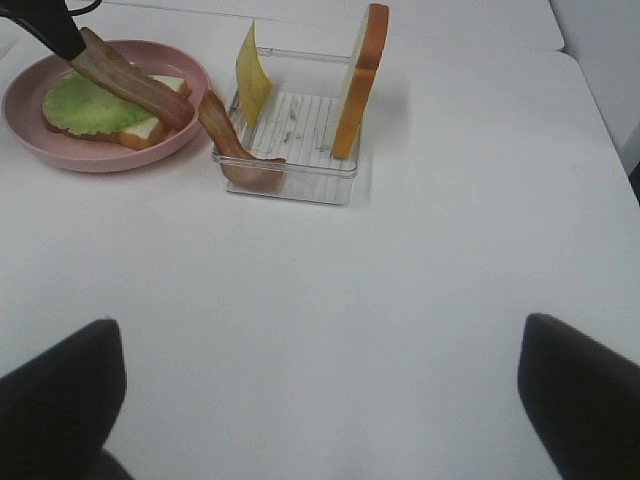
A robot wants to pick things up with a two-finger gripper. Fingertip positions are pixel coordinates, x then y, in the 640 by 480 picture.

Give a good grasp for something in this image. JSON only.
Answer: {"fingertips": [[248, 142], [275, 202]]}

